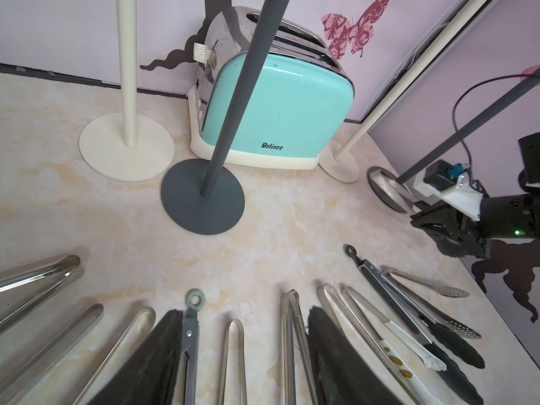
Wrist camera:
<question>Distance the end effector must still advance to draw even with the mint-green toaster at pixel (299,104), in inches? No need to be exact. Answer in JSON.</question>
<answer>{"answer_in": 12}</answer>
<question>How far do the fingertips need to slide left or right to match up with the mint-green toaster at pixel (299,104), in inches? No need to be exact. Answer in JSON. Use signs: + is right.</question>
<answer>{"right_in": 4}</answer>
